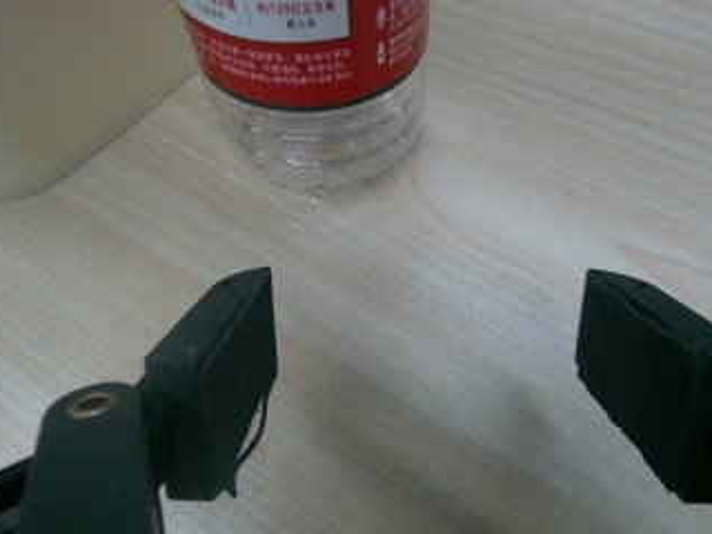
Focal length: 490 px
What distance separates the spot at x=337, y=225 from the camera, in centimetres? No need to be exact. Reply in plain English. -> Roughly 15 cm from the viewpoint.
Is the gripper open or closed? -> The gripper is open.
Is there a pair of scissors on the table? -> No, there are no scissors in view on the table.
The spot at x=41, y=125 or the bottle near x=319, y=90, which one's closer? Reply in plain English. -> The bottle near x=319, y=90 is nearer.
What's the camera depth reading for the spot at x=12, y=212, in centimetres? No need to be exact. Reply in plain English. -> Looks like 16 cm.
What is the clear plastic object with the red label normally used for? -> It is a bottle, normally used for holding a drink such as water.
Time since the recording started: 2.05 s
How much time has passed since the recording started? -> 2.05 s have passed since the recording started.
